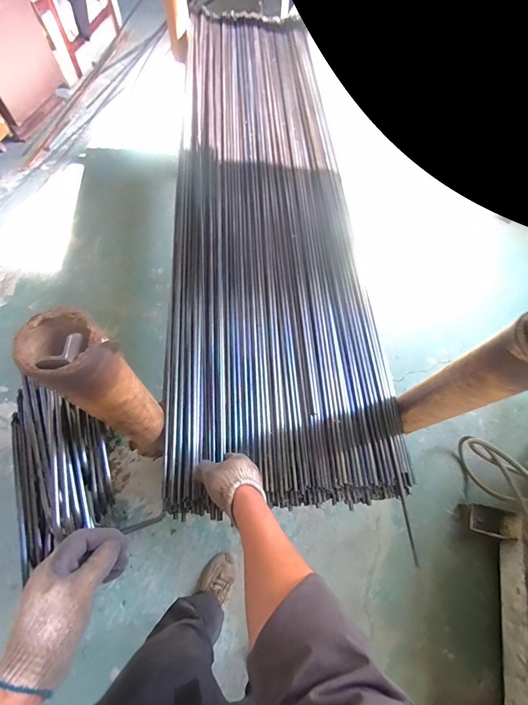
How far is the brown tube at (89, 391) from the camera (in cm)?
48.1
